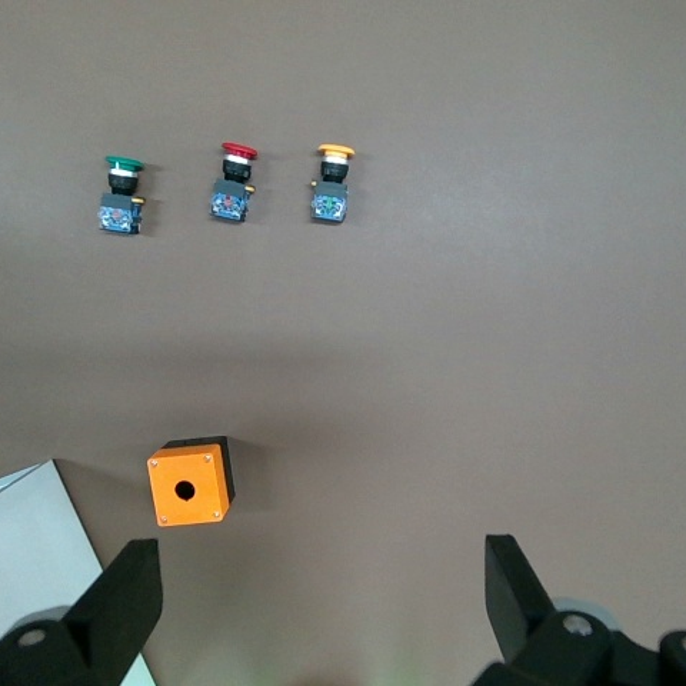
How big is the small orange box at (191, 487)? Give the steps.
Actual size ≈ 9.0 cm
Edges: (187, 441), (195, 523)
Apparent size = √((195 − 187)² + (523 − 441)²) = 82 px
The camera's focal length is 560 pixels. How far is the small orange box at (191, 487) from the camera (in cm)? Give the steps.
Distance from the camera = focal length × actual size ÷ apparent size = 560 × 9.0 ÷ 82 = 61.5 cm
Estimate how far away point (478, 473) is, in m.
0.654
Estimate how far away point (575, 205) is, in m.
0.607
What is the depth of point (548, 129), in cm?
59.5
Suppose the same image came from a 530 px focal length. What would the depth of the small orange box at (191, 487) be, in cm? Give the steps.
Distance from the camera = focal length × actual size ÷ apparent size = 530 × 9.0 ÷ 82 = 58.2 cm
